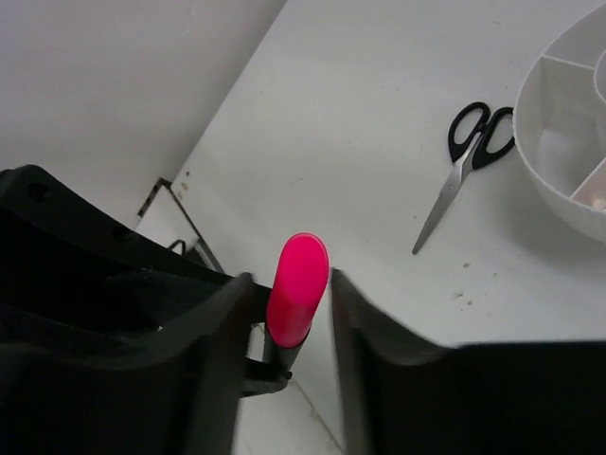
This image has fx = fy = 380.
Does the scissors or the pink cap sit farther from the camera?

It's the scissors.

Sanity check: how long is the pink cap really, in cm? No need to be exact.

Somewhere around 4 cm.

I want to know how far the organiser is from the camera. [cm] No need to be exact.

27 cm or so.

